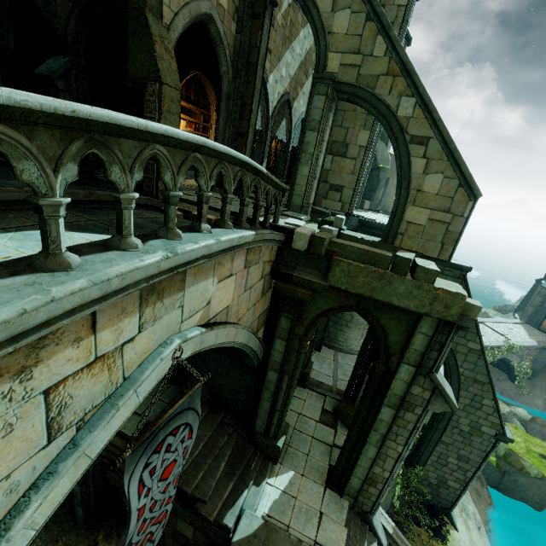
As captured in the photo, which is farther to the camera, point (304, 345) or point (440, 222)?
point (440, 222)

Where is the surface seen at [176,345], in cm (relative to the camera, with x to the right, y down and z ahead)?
(-131, 97, 369)

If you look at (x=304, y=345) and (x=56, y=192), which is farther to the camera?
(x=304, y=345)

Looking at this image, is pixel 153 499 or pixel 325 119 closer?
pixel 153 499

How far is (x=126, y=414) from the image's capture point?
127 inches

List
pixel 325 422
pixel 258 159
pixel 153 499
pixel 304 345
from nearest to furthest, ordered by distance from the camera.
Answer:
1. pixel 153 499
2. pixel 304 345
3. pixel 325 422
4. pixel 258 159

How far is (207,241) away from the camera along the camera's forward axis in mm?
3689

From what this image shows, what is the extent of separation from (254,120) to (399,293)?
8.96 metres

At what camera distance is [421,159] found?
29.6 feet

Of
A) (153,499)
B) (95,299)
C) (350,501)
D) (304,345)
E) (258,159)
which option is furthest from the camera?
(258,159)

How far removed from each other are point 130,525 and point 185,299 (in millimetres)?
3622

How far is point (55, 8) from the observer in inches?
305

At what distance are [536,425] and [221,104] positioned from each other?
2695 cm

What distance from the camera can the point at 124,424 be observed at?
867 cm

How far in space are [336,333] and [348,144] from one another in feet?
34.4

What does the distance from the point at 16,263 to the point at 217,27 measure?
34.1ft

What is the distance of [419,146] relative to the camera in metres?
8.93

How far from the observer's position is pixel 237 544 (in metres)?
7.23

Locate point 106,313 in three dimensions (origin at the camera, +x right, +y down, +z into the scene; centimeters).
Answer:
(-162, 39, 265)

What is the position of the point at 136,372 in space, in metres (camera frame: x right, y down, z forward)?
(-1.63, 1.19, 3.27)

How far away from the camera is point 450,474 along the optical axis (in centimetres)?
1180

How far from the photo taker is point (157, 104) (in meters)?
7.22

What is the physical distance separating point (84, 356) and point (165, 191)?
1.95 m
